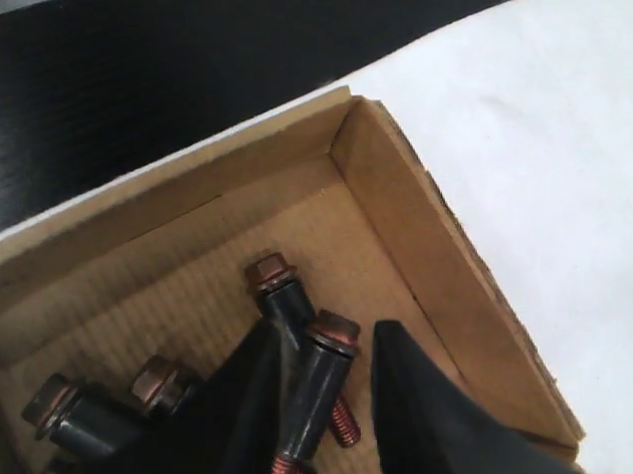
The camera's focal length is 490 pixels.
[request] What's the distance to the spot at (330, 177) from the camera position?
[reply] 20.3 centimetres.
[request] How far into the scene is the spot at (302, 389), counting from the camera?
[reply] 16.2 centimetres.
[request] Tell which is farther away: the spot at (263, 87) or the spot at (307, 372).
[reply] The spot at (263, 87).
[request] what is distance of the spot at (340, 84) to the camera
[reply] 21.4 centimetres.
